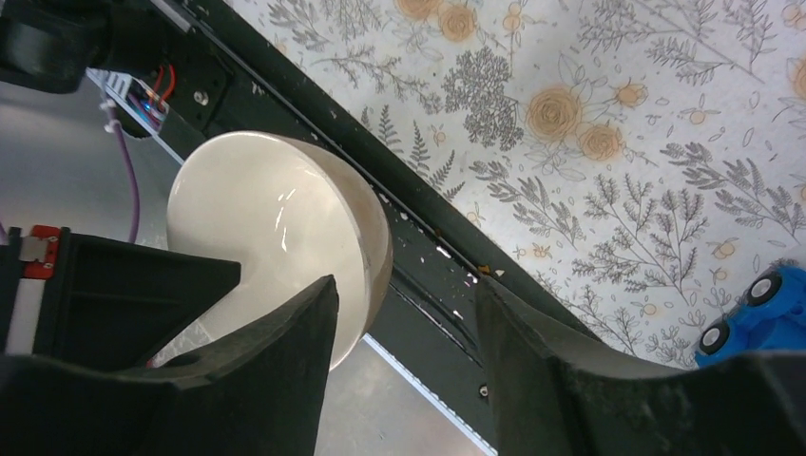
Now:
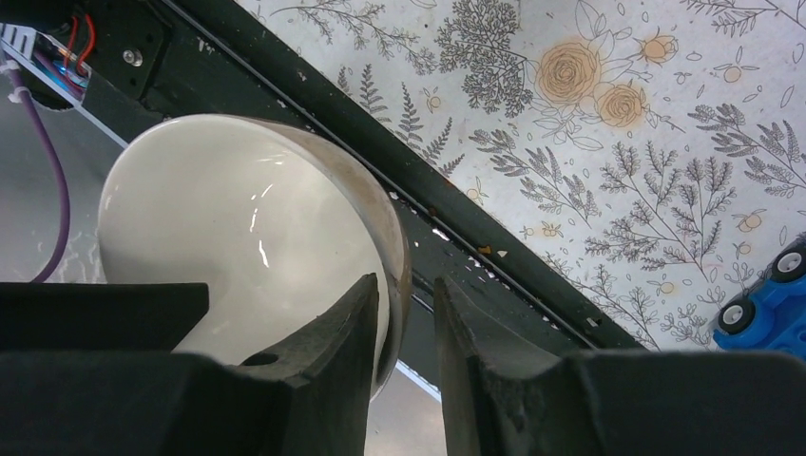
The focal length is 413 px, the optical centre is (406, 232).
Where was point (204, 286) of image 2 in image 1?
[238, 264]
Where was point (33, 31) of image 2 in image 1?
[130, 77]
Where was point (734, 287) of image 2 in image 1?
[713, 311]
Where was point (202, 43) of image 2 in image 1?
[256, 86]
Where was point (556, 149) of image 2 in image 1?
[544, 179]
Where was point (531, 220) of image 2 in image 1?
[523, 242]
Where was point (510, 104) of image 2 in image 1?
[504, 139]
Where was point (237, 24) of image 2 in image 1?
[283, 72]
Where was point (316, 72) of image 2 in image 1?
[344, 111]
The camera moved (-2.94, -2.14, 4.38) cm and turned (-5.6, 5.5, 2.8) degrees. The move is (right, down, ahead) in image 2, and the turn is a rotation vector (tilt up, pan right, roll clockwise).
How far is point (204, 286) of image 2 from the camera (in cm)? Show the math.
Match in image 1: (238, 264)
Lens distortion: small
With the camera's turn undone = (238, 264) rotated by (5.6, -5.5, -2.8) degrees = (191, 234)
Shift in y = 234 - 286 = -52 px
Pixels from centre = 234 - 232 = 2 px
Depth = (focal length * move down - pixels from centre * move ahead) / shift = (413 * (-2.14) - 2 * 4.38) / (-52) = (-883.82 - 8.76) / (-52) = -892.58 / (-52) = 17.2 cm
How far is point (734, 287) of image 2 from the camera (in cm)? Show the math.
Match in image 1: (713, 311)
Lens distortion: small
With the camera's turn undone = (713, 311) rotated by (5.6, -5.5, -2.8) degrees = (655, 253)
Shift in x = 655 - 734 = -79 px
Pixels from centre = 655 - 406 = 249 px
Depth = (focal length * move right - pixels from centre * move ahead) / shift = (413 * (-2.94) - 249 * 4.38) / (-79) = (-1214.22 - 1090.62) / (-79) = -2304.84 / (-79) = 29.2 cm
